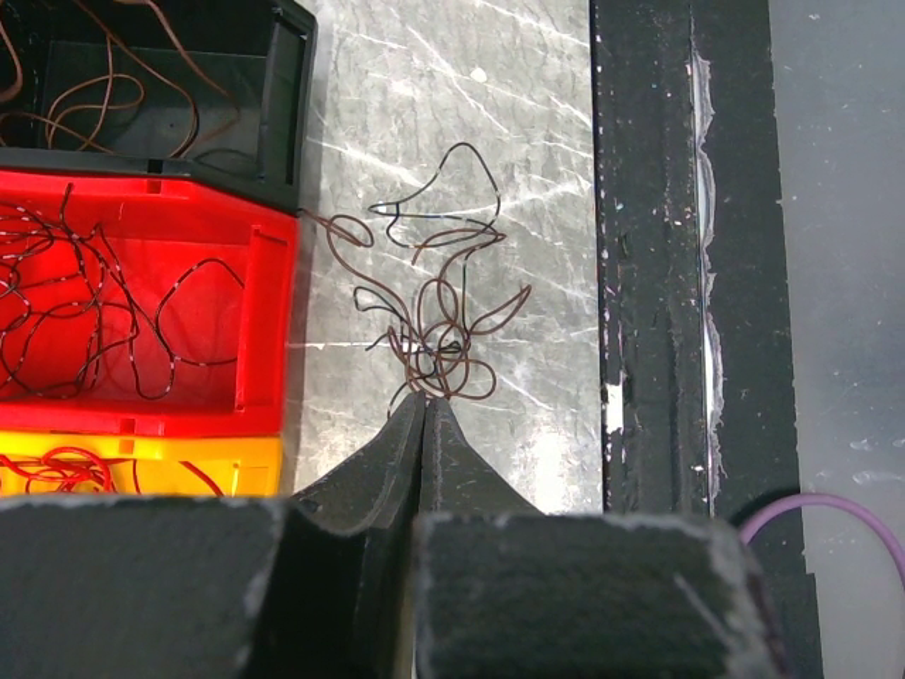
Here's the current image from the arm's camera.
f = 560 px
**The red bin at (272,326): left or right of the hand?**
left

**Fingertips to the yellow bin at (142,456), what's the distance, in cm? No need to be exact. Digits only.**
17

